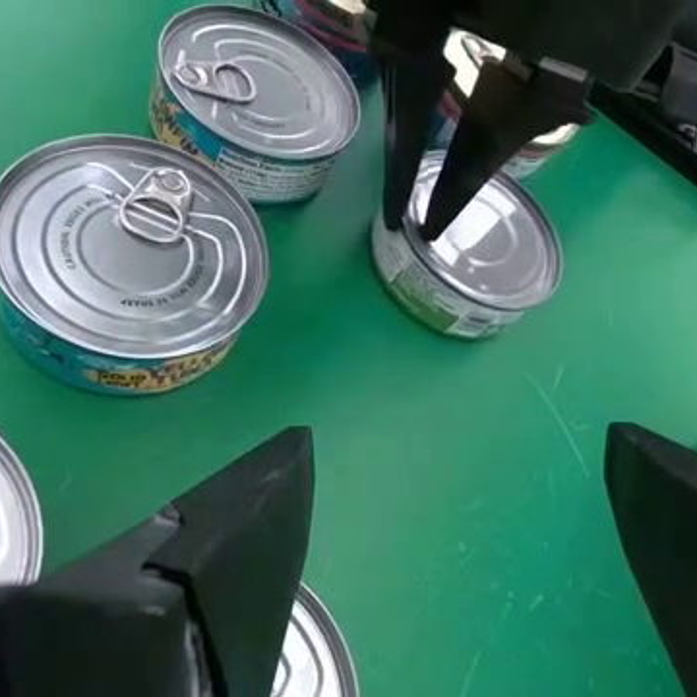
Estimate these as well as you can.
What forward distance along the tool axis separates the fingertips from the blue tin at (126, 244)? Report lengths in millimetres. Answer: 106 millimetres
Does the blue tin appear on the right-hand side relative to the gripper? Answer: No
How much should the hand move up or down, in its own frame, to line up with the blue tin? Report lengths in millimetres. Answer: Up by 16 millimetres
